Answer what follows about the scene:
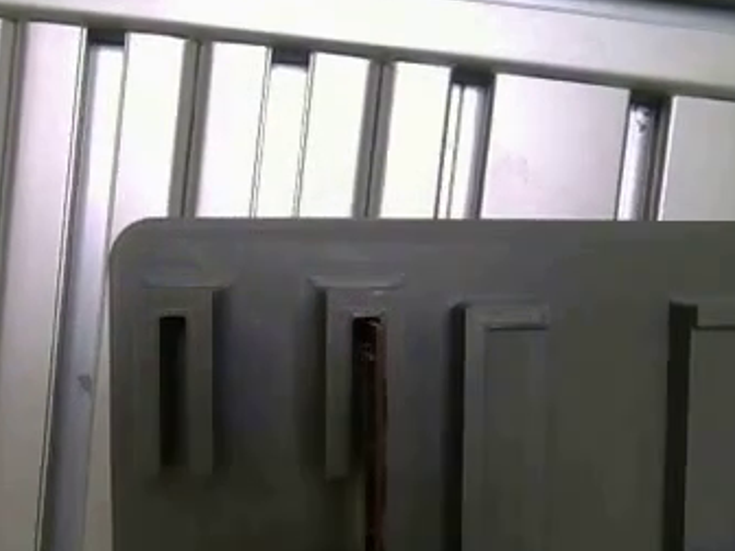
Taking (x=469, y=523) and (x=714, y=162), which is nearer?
(x=469, y=523)

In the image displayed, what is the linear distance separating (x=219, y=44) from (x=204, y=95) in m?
0.011

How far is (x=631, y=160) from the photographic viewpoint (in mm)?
197

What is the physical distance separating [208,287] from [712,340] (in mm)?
105

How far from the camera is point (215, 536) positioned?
0.578 ft

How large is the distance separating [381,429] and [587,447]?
0.149 ft

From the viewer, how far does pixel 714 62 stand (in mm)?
197

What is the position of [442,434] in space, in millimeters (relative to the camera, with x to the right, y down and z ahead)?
(15, 33, 180)

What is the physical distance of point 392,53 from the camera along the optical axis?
7.49 inches

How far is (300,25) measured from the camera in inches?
7.38

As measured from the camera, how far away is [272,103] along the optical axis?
0.619ft

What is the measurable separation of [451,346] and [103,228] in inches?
3.09

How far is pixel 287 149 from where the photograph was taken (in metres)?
0.188

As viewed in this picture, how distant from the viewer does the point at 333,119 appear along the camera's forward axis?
18.9cm

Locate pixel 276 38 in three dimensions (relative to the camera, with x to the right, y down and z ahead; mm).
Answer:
(-20, -50, 187)

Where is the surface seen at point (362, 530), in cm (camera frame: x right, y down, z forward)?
(-0.1, 5.3, 17.9)

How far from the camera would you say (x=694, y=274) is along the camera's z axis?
0.616ft

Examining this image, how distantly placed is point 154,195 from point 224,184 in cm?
1.5

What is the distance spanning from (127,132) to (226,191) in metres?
0.024
